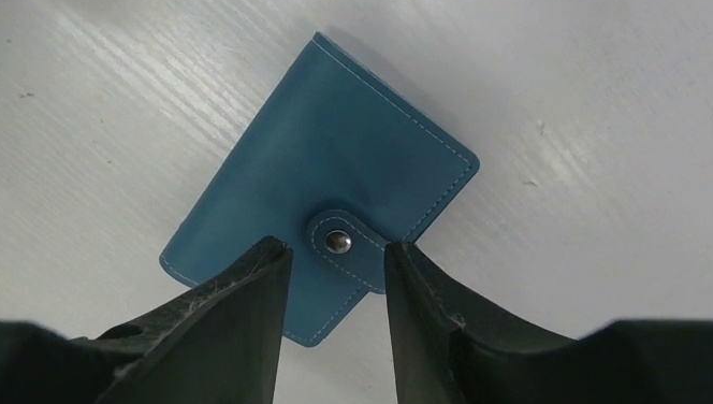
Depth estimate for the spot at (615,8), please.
The spot at (615,8) lies at roughly 165 mm from the camera.
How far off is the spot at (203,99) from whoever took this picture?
The camera sees the spot at (203,99) at a depth of 172 mm.
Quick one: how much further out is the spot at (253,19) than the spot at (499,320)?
The additional distance from the camera to the spot at (253,19), beyond the spot at (499,320), is 81 mm.
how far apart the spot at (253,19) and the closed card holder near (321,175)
The estimated distance from the closed card holder near (321,175) to the spot at (253,19) is 60 mm.
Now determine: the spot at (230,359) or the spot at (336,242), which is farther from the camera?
Checking the spot at (230,359) against the spot at (336,242), the farther from the camera turns out to be the spot at (336,242).
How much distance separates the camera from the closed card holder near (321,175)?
Along the camera's viewing axis, the closed card holder near (321,175) is 170 mm out.
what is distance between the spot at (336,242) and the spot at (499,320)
The distance of the spot at (336,242) from the spot at (499,320) is about 101 mm.
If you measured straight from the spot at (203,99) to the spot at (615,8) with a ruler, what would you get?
Between the spot at (203,99) and the spot at (615,8), the distance is 154 mm.
